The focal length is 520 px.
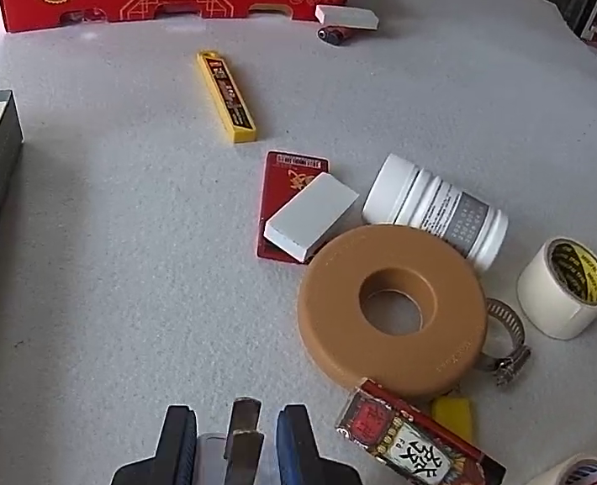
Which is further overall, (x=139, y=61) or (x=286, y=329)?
(x=139, y=61)

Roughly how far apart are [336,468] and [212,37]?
356 mm

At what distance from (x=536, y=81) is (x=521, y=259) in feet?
0.843

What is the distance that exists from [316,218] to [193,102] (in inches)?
5.17

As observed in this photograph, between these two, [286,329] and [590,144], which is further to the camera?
[590,144]

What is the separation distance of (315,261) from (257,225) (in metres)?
0.046

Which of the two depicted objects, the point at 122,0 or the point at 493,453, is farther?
the point at 122,0

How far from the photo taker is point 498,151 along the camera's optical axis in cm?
34.7

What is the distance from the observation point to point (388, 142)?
32.5cm

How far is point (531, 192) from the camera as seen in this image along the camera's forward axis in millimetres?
326

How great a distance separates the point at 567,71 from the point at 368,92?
0.956 feet

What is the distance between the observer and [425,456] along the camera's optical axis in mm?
171

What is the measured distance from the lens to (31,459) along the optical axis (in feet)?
0.529

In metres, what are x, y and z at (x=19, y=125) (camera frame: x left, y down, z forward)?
(0.154, -0.070, 0.256)

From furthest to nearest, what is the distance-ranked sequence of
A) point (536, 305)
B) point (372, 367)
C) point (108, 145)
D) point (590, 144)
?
point (590, 144) > point (108, 145) > point (536, 305) > point (372, 367)

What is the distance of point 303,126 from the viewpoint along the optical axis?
0.318m

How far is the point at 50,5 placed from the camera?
0.344 m

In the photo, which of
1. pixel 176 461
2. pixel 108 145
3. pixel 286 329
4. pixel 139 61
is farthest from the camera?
pixel 139 61

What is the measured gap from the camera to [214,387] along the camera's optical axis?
19.7 centimetres

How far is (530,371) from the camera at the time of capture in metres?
0.232

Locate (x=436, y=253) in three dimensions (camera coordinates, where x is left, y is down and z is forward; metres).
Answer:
(-0.063, 0.004, 0.230)

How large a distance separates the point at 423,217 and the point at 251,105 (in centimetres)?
14.2

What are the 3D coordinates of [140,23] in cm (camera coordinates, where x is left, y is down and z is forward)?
(12.2, -18.0, 37.9)
